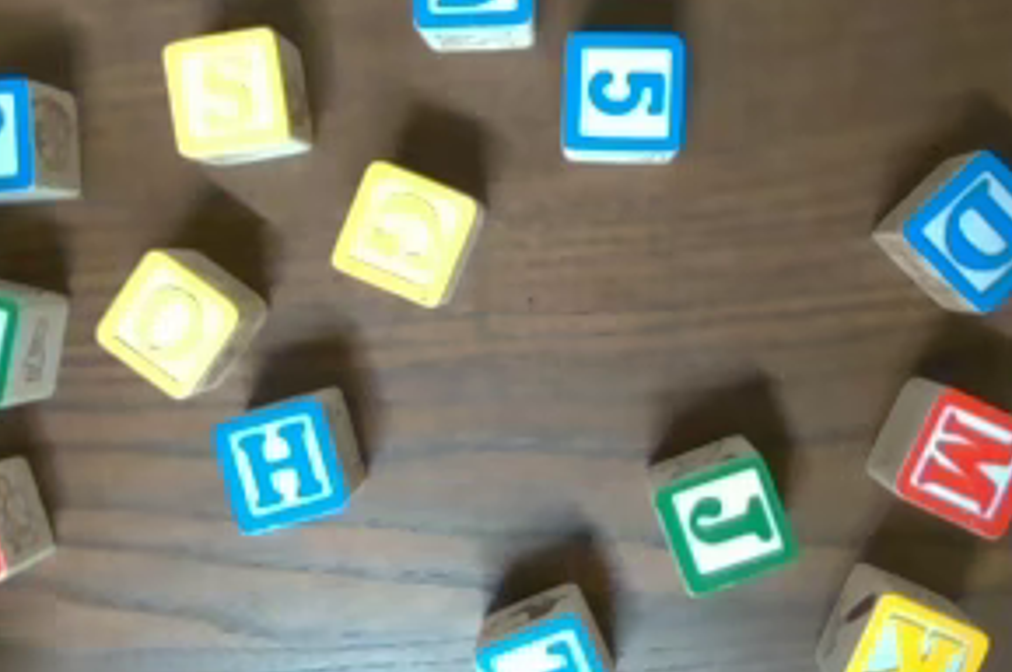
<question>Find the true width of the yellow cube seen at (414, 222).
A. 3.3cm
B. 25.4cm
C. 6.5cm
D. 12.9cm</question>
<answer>A. 3.3cm</answer>
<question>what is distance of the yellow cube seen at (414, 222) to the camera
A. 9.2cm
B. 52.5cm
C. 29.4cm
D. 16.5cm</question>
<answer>C. 29.4cm</answer>
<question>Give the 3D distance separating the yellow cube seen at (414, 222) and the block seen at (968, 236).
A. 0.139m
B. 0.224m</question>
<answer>A. 0.139m</answer>
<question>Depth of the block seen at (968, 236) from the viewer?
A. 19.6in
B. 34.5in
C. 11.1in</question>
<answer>C. 11.1in</answer>
